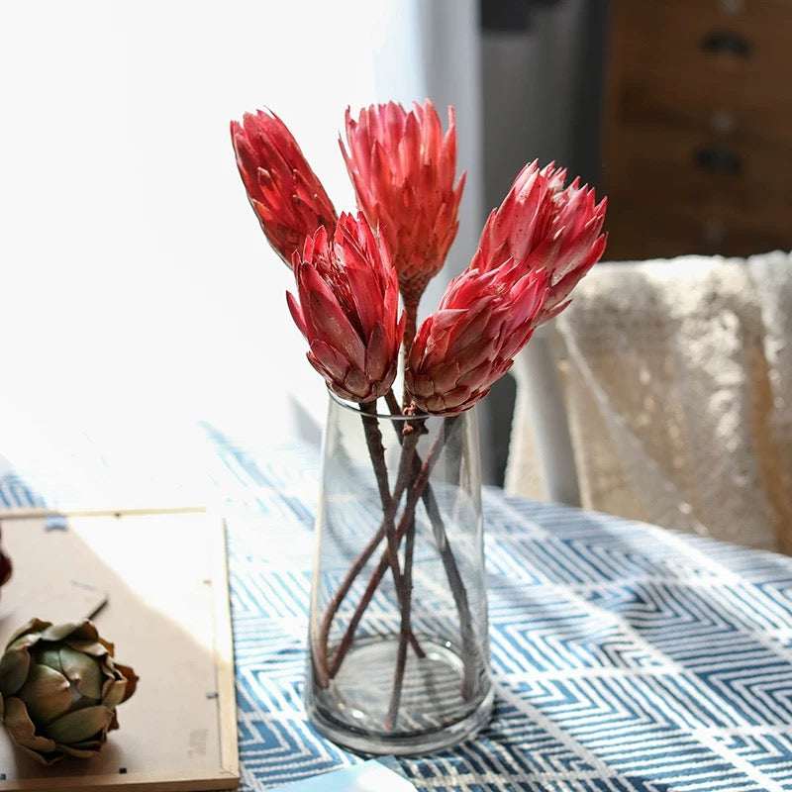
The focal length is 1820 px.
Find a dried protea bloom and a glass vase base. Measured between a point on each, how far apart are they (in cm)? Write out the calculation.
Dried protea bloom: at (406, 187), depth: about 104.0 cm
Glass vase base: at (416, 705), depth: about 115.1 cm
Gap across the image: about 31.5 cm
Depth gap = 115.1 - 104.0 = 11.1 cm
Total distance = sqrt(gap across the image^2 + depth gap^2) = sqrt(31.5^2 + 11.1^2) = 33.4 cm
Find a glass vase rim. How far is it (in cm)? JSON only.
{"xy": [390, 416], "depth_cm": 104.4}
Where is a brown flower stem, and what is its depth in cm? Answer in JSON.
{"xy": [453, 577], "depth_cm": 112.9}
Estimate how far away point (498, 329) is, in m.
0.971
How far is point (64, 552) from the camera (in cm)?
130.7
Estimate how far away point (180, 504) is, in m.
1.387
